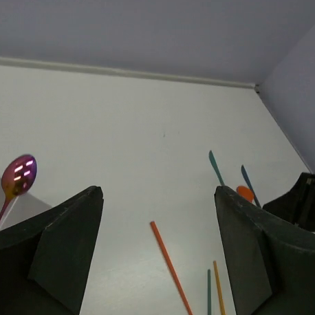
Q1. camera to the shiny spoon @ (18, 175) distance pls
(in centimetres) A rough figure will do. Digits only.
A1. 32

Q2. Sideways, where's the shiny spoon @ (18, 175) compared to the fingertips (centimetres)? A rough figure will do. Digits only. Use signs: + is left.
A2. 17

